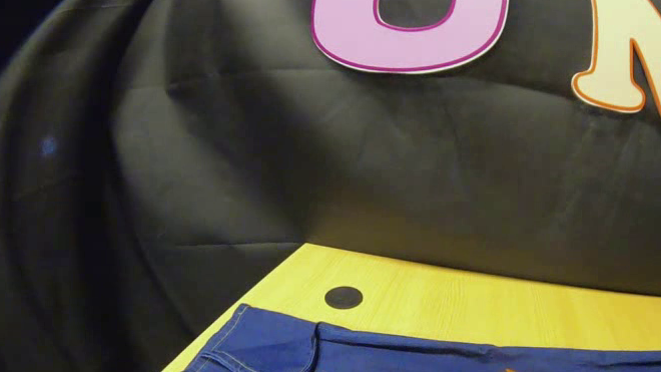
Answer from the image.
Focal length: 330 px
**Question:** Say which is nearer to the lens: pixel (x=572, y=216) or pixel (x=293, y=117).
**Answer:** Pixel (x=572, y=216).

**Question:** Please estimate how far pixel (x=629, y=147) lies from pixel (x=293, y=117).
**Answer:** About 17.9in.

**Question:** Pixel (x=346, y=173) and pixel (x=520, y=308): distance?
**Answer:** About 12.8in.

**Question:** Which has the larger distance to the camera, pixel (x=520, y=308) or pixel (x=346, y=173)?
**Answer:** Pixel (x=346, y=173).

